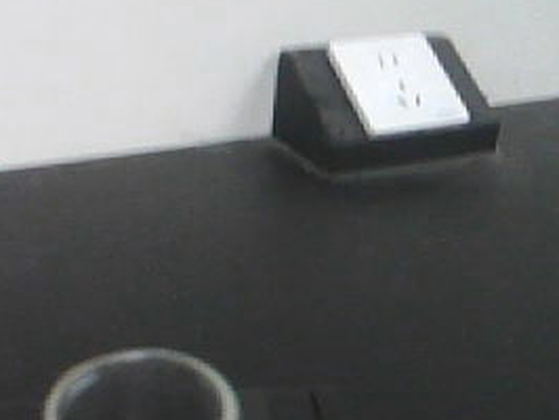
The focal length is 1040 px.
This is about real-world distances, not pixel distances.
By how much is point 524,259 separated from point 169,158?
258 millimetres

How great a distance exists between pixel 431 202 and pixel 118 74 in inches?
9.28

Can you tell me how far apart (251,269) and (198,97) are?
0.204m

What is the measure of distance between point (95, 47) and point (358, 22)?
0.216 metres

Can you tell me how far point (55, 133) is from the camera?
72.8cm

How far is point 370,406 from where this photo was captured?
1.648ft

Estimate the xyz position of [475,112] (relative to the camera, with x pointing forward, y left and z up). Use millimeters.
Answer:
(803, -145, 73)

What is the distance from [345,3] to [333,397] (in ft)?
1.276

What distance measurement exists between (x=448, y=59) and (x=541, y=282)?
25.0 cm

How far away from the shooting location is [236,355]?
532mm

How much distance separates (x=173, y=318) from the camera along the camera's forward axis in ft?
1.831

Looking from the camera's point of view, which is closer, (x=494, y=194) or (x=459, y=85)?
(x=494, y=194)

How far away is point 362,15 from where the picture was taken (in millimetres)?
817

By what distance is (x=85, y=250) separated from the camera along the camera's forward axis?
61.7 cm

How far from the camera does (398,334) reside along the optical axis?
0.564 metres

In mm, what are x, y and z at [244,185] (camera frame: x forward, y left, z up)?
(725, 24, 17)

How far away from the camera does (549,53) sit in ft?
3.038

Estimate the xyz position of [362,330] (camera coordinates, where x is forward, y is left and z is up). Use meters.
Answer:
(0.565, -0.044, -0.065)

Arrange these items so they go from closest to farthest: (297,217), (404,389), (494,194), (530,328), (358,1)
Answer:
(404,389)
(530,328)
(297,217)
(494,194)
(358,1)

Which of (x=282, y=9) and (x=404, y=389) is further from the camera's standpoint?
(x=282, y=9)

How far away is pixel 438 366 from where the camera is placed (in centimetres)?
54.1

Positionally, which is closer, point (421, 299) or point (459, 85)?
point (421, 299)

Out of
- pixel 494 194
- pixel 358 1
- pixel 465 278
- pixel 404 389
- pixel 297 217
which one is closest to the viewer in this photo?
pixel 404 389
